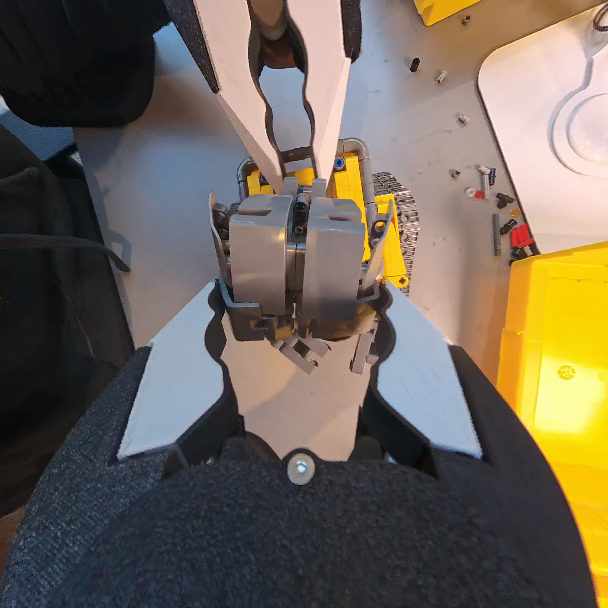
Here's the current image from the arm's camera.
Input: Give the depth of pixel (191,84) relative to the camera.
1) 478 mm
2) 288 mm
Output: 2)
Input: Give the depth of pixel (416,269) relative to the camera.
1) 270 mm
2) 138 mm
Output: 1)
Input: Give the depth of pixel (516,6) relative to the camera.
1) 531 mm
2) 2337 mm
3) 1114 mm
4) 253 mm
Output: 4)
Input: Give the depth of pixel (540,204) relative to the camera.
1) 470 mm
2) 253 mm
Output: 2)
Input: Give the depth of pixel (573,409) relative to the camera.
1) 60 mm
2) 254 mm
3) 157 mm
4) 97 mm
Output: 2)
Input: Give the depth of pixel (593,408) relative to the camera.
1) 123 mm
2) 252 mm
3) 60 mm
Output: 2)
